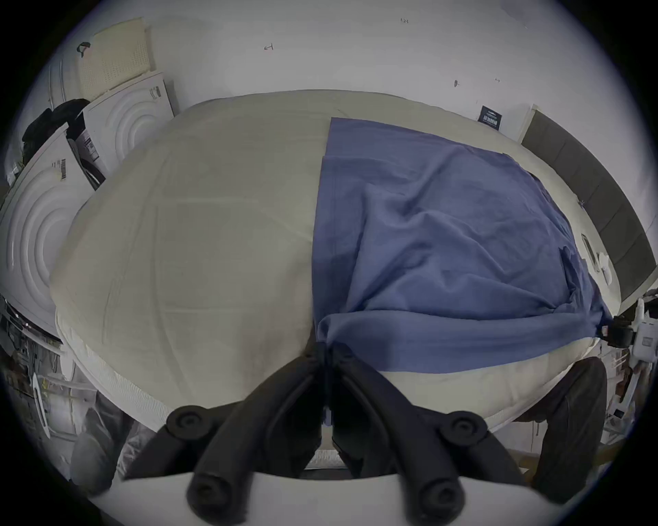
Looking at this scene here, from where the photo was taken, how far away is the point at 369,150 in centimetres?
27.0

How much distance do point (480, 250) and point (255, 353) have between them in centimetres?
24.5

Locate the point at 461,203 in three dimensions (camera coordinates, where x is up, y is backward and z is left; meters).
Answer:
(0.084, -0.222, -0.184)

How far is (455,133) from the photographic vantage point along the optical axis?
1.370 feet

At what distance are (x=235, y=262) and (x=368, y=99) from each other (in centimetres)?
79.1

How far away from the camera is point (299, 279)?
0.547ft

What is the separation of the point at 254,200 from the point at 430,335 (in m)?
0.231

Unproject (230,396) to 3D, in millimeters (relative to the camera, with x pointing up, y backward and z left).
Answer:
(-108, -121, 80)

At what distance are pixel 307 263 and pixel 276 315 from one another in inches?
2.11

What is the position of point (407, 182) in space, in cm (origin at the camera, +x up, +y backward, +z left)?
(10.8, -23.1, -10.4)

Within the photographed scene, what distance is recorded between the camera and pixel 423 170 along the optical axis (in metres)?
0.248

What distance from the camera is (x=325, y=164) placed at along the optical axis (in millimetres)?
243

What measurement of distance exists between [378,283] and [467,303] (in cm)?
9.6

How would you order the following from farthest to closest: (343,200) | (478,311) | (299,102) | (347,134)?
(299,102)
(347,134)
(343,200)
(478,311)

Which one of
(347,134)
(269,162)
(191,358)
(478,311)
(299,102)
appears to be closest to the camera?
(191,358)

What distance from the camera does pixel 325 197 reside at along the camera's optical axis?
0.692ft

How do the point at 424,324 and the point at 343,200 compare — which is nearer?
the point at 424,324

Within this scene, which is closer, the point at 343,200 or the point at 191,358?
the point at 191,358

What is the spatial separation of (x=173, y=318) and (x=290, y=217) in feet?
0.514

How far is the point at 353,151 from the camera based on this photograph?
265 mm

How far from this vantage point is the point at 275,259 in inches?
6.84

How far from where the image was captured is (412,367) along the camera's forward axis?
0.143m

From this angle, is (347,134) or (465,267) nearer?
(465,267)
